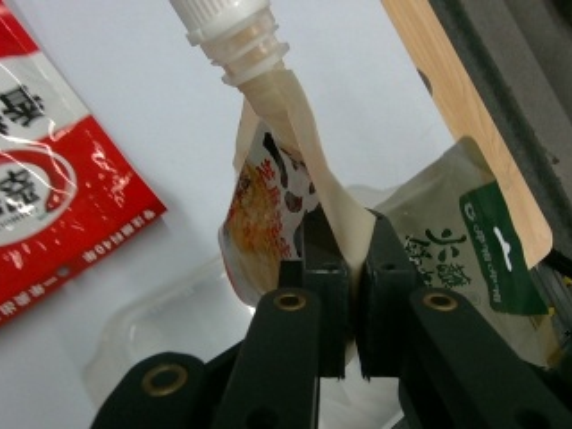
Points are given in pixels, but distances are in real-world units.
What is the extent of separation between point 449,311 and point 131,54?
0.34m

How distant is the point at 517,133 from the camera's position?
4.150 feet

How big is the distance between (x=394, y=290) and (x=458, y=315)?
14mm

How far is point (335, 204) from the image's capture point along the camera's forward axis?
0.09m

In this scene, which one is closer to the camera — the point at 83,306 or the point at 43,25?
the point at 83,306

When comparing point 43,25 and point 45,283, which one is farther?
point 43,25

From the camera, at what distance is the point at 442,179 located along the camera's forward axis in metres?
0.25

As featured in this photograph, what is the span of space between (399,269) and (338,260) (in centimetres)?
1.3

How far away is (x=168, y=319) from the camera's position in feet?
0.97

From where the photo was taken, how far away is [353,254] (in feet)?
0.28

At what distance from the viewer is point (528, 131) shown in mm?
1280

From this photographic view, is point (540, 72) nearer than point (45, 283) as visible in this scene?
No

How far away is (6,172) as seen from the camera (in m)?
0.28

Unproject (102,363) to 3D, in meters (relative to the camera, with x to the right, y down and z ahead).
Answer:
(-0.128, 0.104, 0.278)

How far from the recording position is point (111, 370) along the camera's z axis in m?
0.28

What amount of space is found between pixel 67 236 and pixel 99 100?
0.362ft

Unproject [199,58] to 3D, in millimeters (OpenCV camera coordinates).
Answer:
(-75, -136, 342)

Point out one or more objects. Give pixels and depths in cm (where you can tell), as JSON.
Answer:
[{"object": "green label", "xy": [476, 245], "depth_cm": 23.5}, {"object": "white screw cap", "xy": [222, 27]}]
